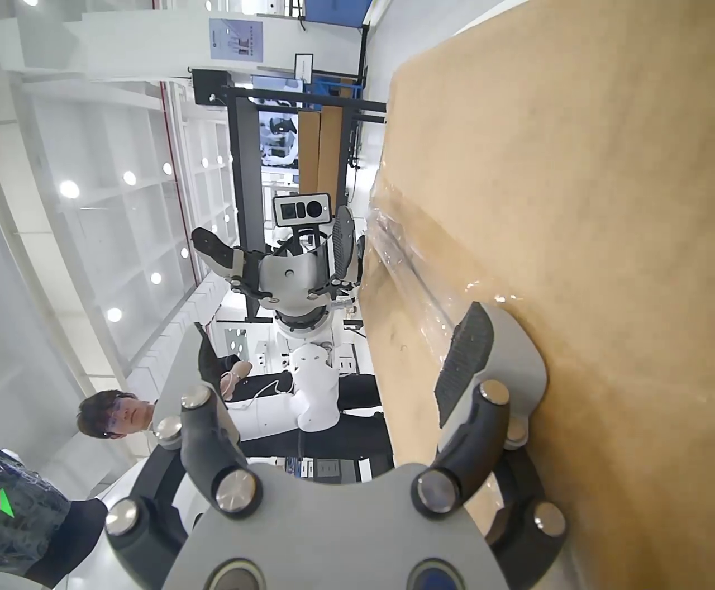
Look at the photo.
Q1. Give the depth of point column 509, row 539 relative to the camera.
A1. Somewhere near 6.0 cm.

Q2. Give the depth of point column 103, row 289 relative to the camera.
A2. Somewhere near 354.0 cm.

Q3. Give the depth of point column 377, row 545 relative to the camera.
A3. Somewhere near 4.9 cm.

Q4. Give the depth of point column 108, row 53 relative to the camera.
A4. Somewhere near 251.3 cm.

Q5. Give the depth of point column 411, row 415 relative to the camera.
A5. Somewhere near 18.1 cm.

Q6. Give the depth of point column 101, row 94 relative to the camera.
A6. Somewhere near 301.6 cm.

